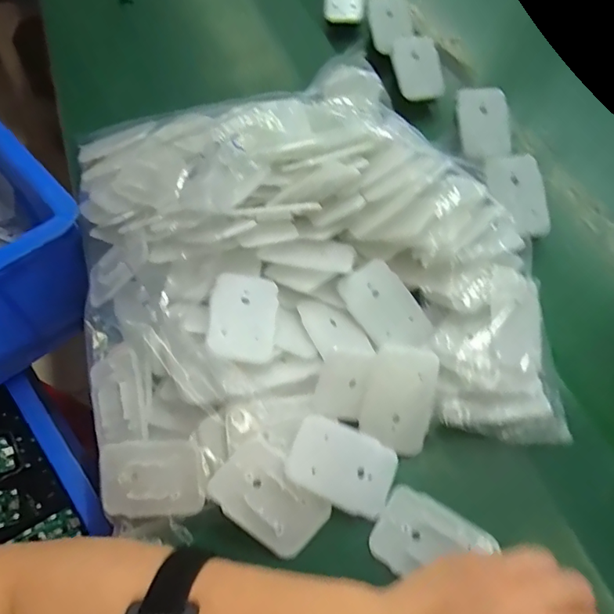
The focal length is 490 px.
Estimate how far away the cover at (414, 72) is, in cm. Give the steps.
Edges: (417, 35), (417, 102)
Physical size: about 6.4 cm
Size in pixels = 102 - 35 = 67 px
Depth = focal length * physical size / size in pixels = 490 * 6.4 / 67 = 46.8 cm
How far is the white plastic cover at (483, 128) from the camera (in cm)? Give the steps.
Edges: (483, 87), (483, 160)
Physical size: about 6.6 cm
Size in pixels = 160 - 87 = 73 px
Depth = focal length * physical size / size in pixels = 490 * 6.6 / 73 = 44.3 cm
